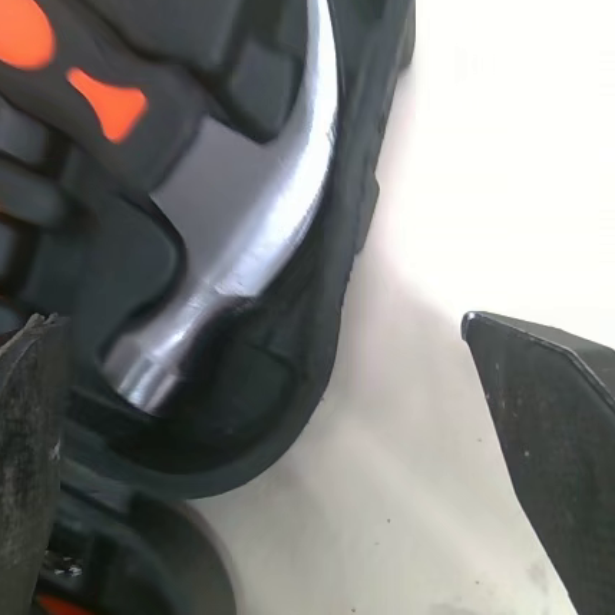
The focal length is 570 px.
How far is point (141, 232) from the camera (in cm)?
14.4
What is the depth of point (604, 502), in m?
0.07
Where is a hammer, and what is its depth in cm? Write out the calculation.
Pixel: (232, 241)
Opposite edges: (116, 389), (335, 49)
Size in pixels = √((335 - 116)² + (389 - 49)²) = 404 px
True size ≈ 8.7 cm
Depth = focal length · true size / size in pixels = 570 · 8.7 / 404 = 12.3 cm
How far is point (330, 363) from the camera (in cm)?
10.9
